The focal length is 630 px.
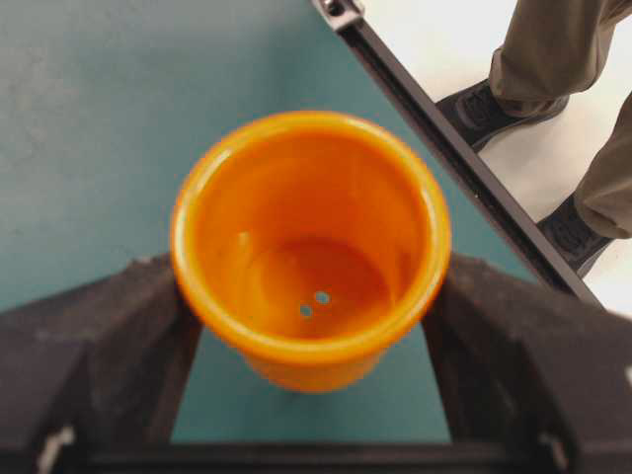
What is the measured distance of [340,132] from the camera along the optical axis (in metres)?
0.14

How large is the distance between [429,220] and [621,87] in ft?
3.90

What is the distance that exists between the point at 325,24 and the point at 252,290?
0.13 meters

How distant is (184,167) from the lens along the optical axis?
23.6 cm

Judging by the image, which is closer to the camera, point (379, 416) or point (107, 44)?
point (379, 416)

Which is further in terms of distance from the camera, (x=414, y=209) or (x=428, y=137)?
(x=428, y=137)

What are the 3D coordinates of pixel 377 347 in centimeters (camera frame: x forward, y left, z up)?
(11.4, -1.3, -2.1)

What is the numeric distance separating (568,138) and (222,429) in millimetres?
1057

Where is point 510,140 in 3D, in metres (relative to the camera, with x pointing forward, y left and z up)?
(1.104, -0.361, 0.162)

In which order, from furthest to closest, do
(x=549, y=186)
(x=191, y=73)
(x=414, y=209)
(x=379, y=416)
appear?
(x=549, y=186) > (x=191, y=73) > (x=379, y=416) > (x=414, y=209)

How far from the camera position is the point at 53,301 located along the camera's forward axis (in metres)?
0.10

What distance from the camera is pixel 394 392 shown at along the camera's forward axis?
203mm

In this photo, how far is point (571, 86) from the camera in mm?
896

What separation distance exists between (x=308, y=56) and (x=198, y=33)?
48 millimetres

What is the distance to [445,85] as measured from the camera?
1086 mm

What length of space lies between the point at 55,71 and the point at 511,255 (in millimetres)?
191

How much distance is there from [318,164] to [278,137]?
0.046 ft

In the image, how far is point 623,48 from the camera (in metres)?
1.18

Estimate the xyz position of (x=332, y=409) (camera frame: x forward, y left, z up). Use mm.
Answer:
(201, -9, -56)

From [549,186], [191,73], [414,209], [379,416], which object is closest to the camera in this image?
[414,209]

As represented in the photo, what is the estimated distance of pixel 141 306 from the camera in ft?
0.34

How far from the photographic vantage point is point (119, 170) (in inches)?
9.29

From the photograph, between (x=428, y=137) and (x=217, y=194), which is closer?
(x=217, y=194)
